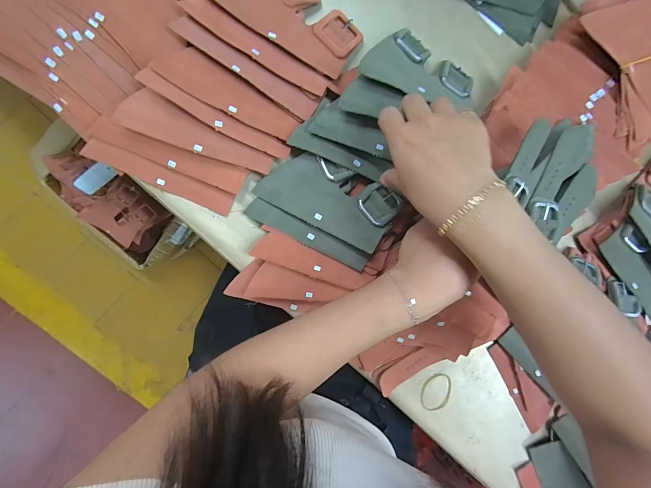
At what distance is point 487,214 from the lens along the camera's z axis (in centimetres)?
22.3

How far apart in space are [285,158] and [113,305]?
3.242 feet

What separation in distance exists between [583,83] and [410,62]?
0.201 m

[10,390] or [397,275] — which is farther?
[10,390]

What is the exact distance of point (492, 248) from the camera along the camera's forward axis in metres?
0.228

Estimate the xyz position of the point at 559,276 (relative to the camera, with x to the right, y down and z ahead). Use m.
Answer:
(0.165, 0.023, 0.229)

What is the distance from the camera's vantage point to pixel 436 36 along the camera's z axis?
39.2cm

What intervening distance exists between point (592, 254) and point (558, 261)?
0.271m

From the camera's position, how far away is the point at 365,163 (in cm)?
35.6

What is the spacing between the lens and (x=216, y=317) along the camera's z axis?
579 mm

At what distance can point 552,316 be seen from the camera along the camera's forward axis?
0.745ft

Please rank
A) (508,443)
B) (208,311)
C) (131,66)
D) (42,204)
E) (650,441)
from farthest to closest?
(42,204) → (208,311) → (508,443) → (131,66) → (650,441)

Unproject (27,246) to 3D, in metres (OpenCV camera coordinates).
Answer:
(-0.945, 0.009, 1.032)

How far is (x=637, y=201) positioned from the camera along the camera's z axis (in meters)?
0.421

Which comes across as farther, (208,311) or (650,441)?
(208,311)

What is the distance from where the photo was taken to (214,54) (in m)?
0.330

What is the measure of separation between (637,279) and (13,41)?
0.741 m

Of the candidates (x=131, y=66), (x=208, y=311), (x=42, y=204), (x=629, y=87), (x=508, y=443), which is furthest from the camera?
(x=42, y=204)

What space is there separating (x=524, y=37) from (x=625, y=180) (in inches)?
9.35

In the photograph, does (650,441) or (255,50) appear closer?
(650,441)

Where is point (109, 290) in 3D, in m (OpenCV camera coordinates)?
(-0.699, 0.152, 1.051)

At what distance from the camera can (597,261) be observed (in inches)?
16.81

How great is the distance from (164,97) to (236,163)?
0.090 m
